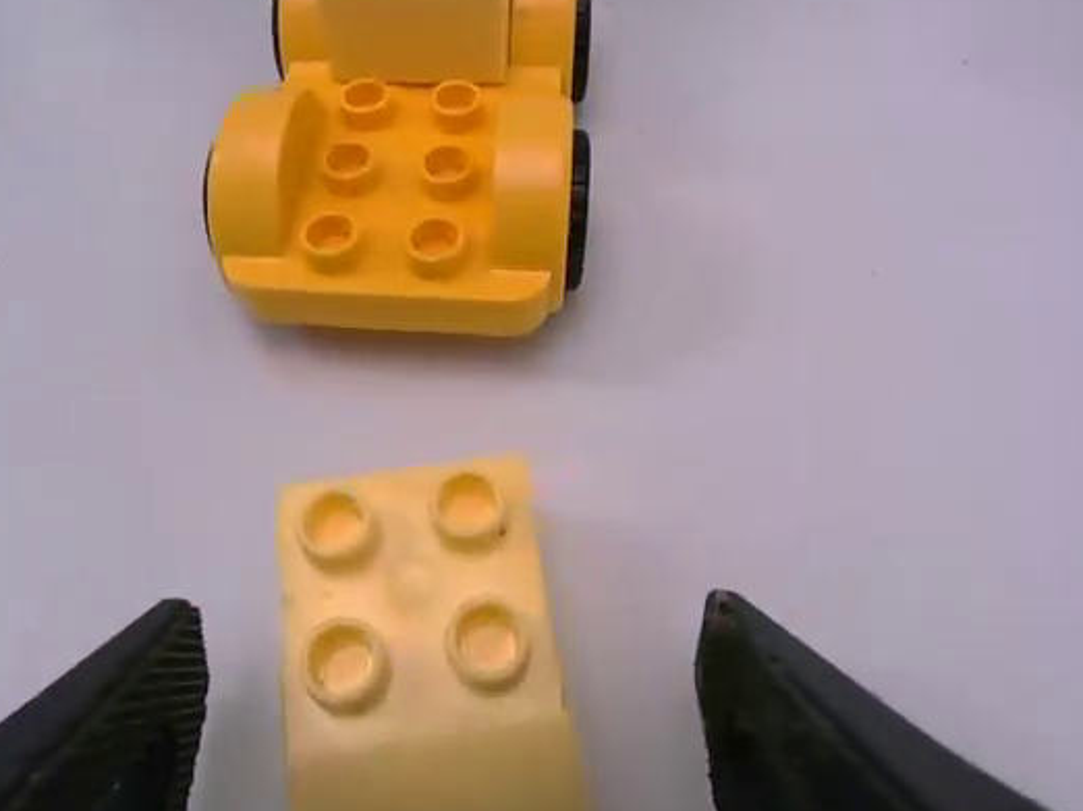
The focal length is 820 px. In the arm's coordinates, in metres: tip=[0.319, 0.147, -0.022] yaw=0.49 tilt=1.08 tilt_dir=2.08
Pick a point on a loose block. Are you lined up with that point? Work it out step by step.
Loose block: pixel (420, 581)
Going straight down, the gripper lands at: (448, 641)
Error right in the picture ≈ -0.003 m
Error up in the picture ≈ 0.006 m
Picture right, in the arm's axes = (cos(yaw), sin(yaw)) = (cos(0.49), sin(0.49)) = (0.882, 0.471)
Picture up, in the arm's axes = (-sin(yaw), cos(yaw)) = (-0.471, 0.882)
Move = error right · picture right + error up · picture up = -0.003 · (0.882, 0.471) + 0.006 · (-0.471, 0.882) = (-0.005, 0.004) m
New position = tip + move = (0.319, 0.147) + (-0.005, 0.004) = (0.314, 0.151) m
Distance to move = √((-0.005)² + 0.004²) = 0.006 m
Lined up (within 0.02 m)? 0.006 < 0.02, so yes
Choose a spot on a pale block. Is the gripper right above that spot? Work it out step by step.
Pale block: pixel (415, 11)
Going straight down, the gripper lands at: (448, 641)
Error right in the picture ≈ -0.003 m
Error up in the picture ≈ 0.098 m
Picture right, in the arm's axes = (cos(yaw), sin(yaw)) = (cos(0.49), sin(0.49)) = (0.882, 0.471)
Picture up, in the arm's axes = (-sin(yaw), cos(yaw)) = (-0.471, 0.882)
Move = error right · picture right + error up · picture up = -0.003 · (0.882, 0.471) + 0.098 · (-0.471, 0.882) = (-0.049, 0.085) m
New position = tip + move = (0.319, 0.147) + (-0.049, 0.085) = (0.270, 0.232) m
Distance to move = √((-0.049)² + 0.085²) = 0.098 m
Lined up (within 0.02 m)? 0.098 ≥ 0.02, so no
